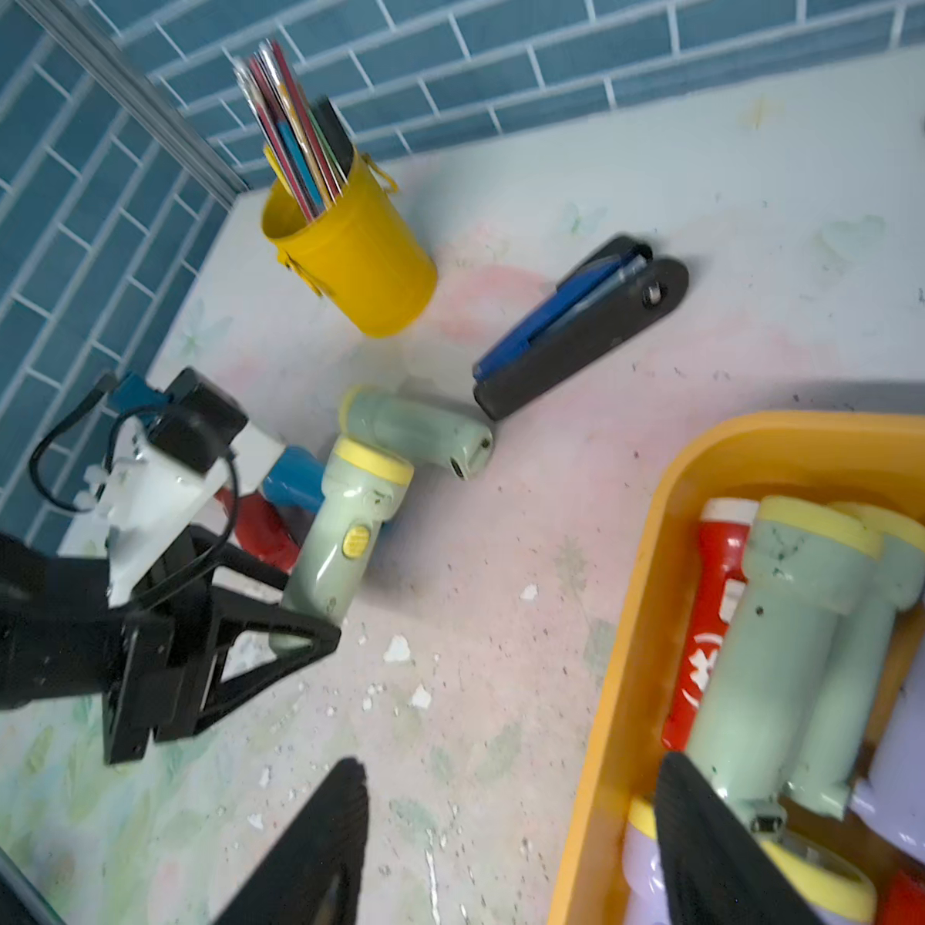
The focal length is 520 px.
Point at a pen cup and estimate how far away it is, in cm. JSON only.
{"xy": [358, 258], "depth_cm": 41.4}
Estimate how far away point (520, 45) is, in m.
0.488
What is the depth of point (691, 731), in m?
0.221
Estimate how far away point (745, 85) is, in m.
0.420
